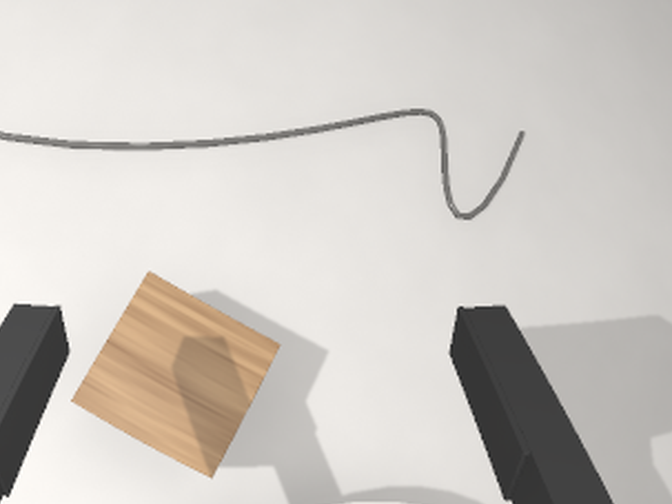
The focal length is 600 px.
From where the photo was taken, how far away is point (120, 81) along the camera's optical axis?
0.28m

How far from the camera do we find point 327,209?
0.981 feet

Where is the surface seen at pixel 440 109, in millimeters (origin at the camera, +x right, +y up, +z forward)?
(62, 82, 342)

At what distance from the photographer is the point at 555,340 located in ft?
1.06

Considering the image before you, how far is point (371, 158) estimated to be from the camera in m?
0.32

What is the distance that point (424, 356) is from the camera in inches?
11.58

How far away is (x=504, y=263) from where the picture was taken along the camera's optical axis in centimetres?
32.6

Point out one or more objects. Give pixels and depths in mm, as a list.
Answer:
- block [178, 374]: 201 mm

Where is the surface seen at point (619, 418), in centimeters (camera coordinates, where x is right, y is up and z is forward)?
(16.9, -10.3, 32.4)

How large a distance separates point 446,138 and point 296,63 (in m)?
0.10

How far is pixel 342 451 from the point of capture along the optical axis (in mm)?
267

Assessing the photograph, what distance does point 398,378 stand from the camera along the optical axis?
0.939 feet
